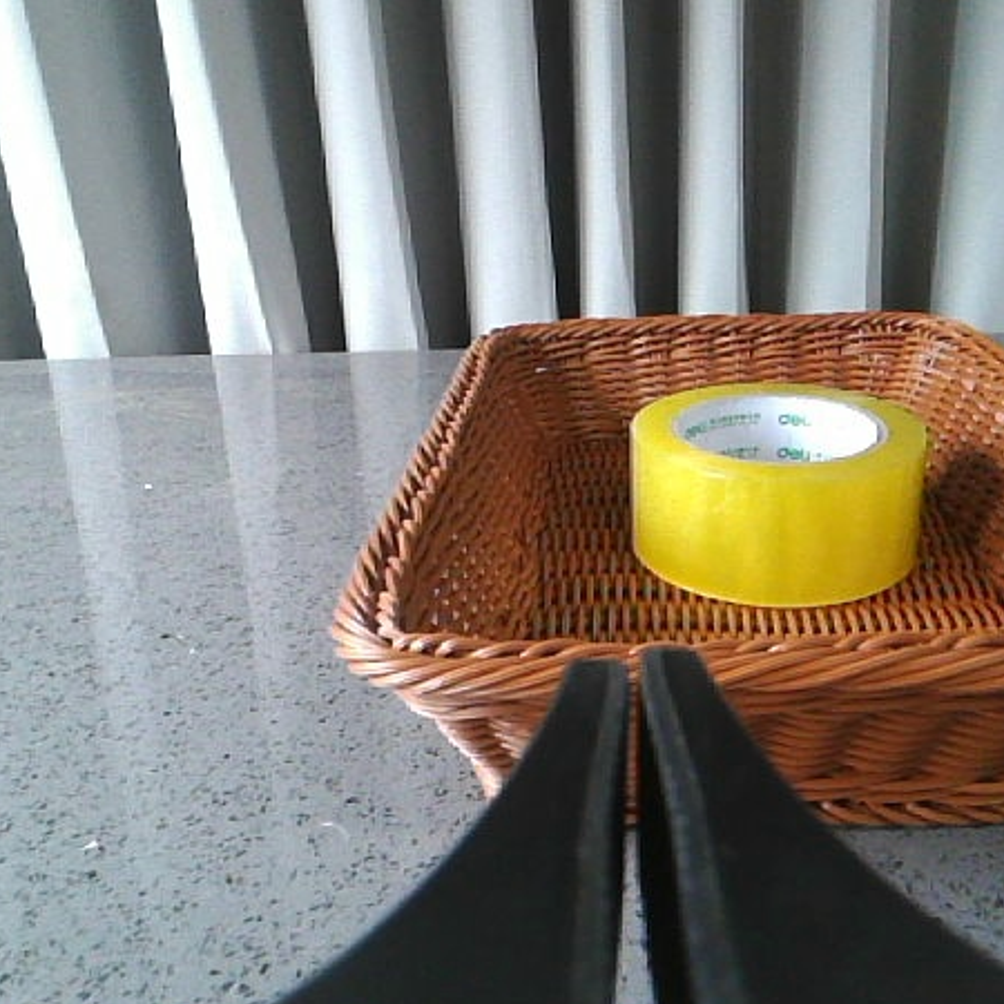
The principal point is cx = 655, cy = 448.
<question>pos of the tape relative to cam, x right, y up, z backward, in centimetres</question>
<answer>(4.1, -1.5, -37.2)</answer>
